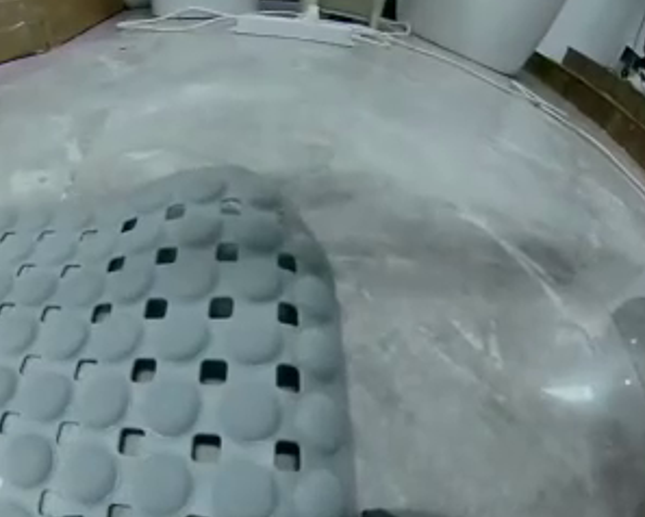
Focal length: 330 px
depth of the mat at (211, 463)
0.088 m
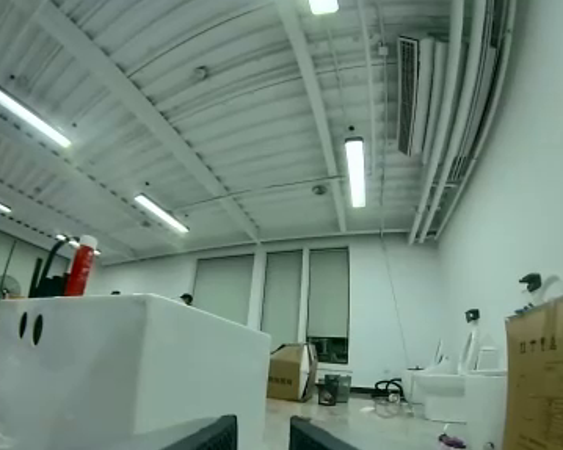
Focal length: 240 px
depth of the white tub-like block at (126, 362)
0.334 m
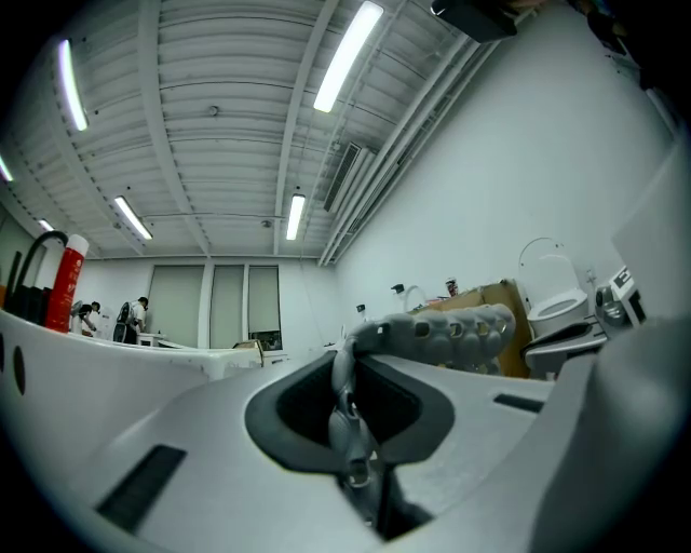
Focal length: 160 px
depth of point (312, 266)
4.729 m
